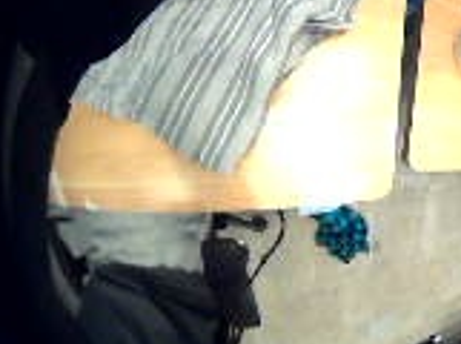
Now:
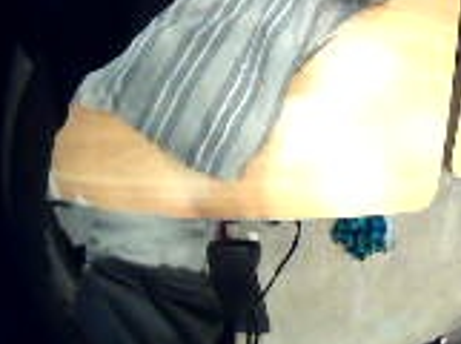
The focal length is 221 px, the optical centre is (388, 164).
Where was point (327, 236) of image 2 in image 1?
[311, 240]
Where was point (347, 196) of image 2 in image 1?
[321, 186]
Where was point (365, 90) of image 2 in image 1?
[330, 102]
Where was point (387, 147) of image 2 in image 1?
[351, 146]
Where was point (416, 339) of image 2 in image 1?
[410, 339]
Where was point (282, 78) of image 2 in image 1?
[266, 92]
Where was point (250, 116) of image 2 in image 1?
[243, 125]
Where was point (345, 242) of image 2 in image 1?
[328, 245]
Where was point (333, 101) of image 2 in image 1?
[305, 112]
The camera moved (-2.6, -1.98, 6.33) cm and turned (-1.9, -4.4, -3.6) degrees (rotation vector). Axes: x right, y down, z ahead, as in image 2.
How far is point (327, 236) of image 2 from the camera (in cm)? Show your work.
Same point in image 1: (311, 240)
Lens distortion: too large to triangulate
Estimated depth ≈ 108.6 cm
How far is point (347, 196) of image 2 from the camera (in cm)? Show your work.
Same point in image 1: (321, 186)
Lens distortion: small
Without the rotation = (321, 186) rotated by (1.9, 4.4, 3.6) degrees = (338, 175)
Shift in y = 175 - 196 = -21 px
Pixels from centre = 175 - 164 = 11 px
Depth = (focal length × move down - pixels from centre × move ahead) / shift = (221 × (-1.98) - 11 × 6.33) / (-21) = (-437.58 - 69.63) / (-21) = -507.21 / (-21) = 24.2 cm
